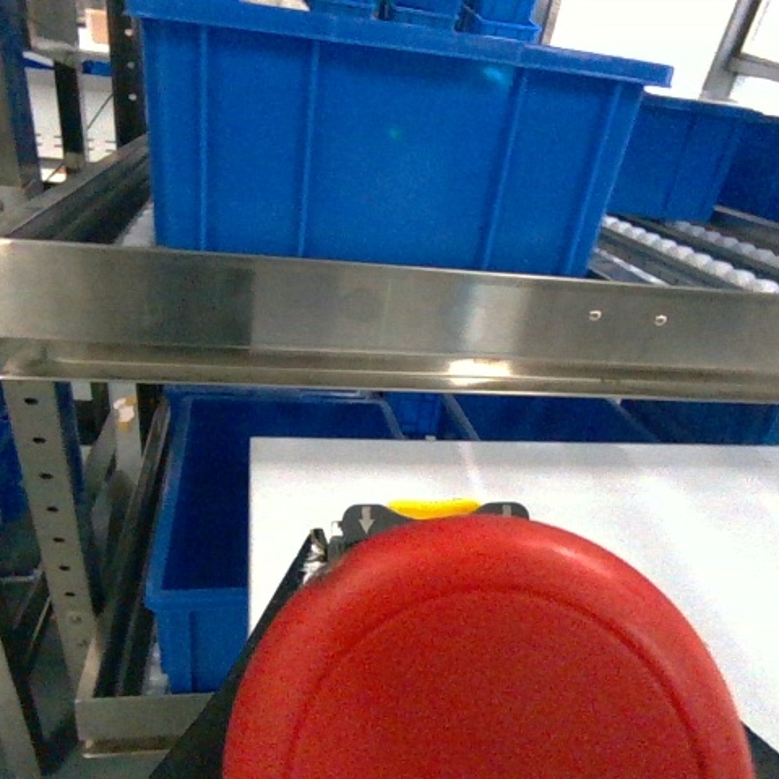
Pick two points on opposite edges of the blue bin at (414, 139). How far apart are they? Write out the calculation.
Real size ~ 32.1 cm
Opposite edges: (149, 120), (622, 154)
Apparent size = sqrt((622 - 149)**2 + (154 - 120)**2) = 474 px
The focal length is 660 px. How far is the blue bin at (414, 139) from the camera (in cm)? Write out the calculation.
Distance from the camera = focal length * real size / apparent size = 660 * 32.1 / 474 = 44.7 cm
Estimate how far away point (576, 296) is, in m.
0.492
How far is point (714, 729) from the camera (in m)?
0.063
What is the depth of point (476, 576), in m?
0.079
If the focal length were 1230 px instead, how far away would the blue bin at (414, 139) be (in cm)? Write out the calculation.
Distance from the camera = focal length * real size / apparent size = 1230 * 32.1 / 474 = 83.3 cm
